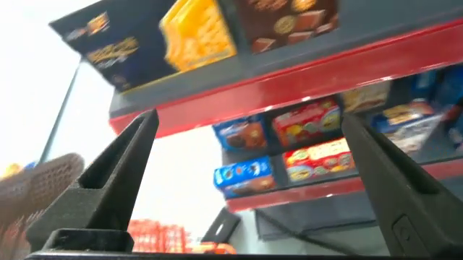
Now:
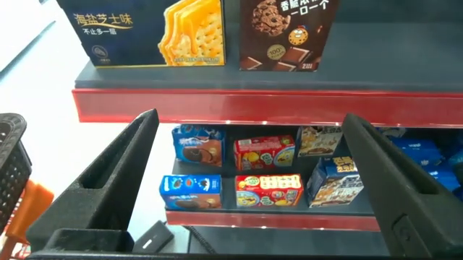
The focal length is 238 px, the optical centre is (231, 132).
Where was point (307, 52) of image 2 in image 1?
[319, 13]
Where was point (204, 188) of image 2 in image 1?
[254, 173]
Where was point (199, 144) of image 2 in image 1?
[239, 130]
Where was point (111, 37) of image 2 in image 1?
[123, 63]
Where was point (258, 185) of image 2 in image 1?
[308, 158]
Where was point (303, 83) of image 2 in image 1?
[324, 48]
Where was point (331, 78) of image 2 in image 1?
[356, 32]
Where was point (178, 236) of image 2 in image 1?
[244, 218]
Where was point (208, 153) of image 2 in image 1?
[250, 137]
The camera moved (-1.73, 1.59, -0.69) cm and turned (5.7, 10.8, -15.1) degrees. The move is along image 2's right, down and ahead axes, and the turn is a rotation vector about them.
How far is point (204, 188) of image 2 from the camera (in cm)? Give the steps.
In image 1: (254, 173)
Lens distortion: small
Corrected for the turn = (254, 173) rotated by (-5.7, -10.8, 15.1) degrees = (195, 197)
Disparity in x = 195 - 204 = -9 px, too small to triangulate
Estimated depth ≈ 51.2 cm
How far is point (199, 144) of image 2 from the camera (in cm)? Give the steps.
In image 1: (239, 130)
Lens distortion: small
Corrected for the turn = (239, 130) rotated by (-5.7, -10.8, 15.1) degrees = (191, 150)
Disparity in x = 191 - 199 = -8 px, too small to triangulate
Estimated depth ≈ 59.7 cm
